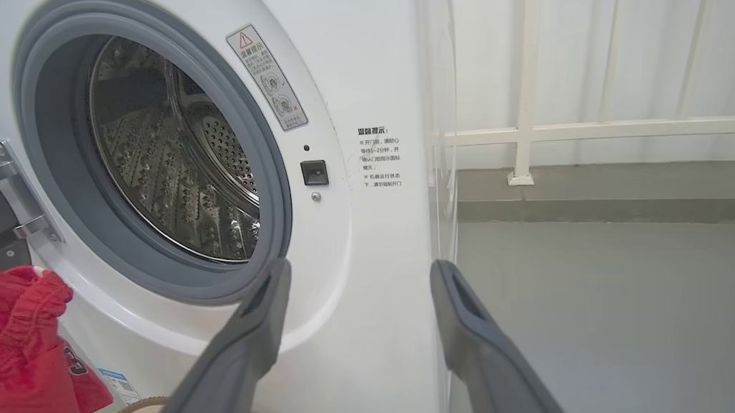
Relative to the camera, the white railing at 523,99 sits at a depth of 88.4 cm.
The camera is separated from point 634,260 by 77.0 cm.
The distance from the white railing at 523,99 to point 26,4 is 91.8 cm.
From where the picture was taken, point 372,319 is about 32.3 cm away.
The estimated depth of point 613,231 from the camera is 86.5 cm.
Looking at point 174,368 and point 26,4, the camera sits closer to point 26,4.
